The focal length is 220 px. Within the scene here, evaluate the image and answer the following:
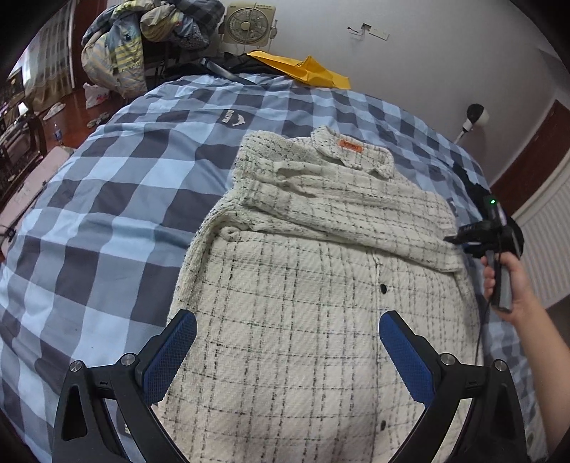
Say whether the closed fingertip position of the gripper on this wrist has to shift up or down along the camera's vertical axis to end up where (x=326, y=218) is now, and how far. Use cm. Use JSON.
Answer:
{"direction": "up", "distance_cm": 7.6}

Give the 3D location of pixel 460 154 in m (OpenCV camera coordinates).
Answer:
(0.821, -0.440, 0.741)

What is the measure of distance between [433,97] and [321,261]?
2.24 m

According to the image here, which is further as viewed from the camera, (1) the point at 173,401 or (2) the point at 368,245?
(2) the point at 368,245

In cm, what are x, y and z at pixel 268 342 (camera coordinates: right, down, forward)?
(-2.2, 10.5, 22.4)

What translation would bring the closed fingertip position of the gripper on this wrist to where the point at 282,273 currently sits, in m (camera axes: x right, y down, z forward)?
(-0.008, -0.002, 0.137)

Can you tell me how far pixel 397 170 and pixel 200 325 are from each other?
54.3 centimetres

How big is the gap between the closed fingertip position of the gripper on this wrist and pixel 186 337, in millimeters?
63

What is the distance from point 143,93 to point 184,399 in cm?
149.9

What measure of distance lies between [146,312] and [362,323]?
26.2 cm

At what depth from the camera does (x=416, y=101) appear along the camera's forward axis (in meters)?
1.48

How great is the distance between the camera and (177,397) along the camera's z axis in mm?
167

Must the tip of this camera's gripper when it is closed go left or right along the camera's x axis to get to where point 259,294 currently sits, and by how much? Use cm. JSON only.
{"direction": "left", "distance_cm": 3.4}

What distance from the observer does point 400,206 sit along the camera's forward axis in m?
0.38

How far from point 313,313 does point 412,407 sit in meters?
0.21

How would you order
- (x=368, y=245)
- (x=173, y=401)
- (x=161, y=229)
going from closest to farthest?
1. (x=173, y=401)
2. (x=161, y=229)
3. (x=368, y=245)

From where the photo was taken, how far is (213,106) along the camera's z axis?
462mm

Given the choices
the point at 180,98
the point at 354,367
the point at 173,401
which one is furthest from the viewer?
the point at 180,98

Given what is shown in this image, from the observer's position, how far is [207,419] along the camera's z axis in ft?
0.54

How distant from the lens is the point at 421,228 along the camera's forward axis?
1.181ft

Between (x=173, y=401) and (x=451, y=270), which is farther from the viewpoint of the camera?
(x=451, y=270)

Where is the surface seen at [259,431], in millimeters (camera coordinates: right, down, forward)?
(-31, 197, 172)

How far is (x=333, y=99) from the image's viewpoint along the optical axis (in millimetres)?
611

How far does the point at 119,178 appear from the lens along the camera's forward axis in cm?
28.9

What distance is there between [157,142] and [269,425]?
504mm

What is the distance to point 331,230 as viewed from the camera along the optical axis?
310 millimetres

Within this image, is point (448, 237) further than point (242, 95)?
No
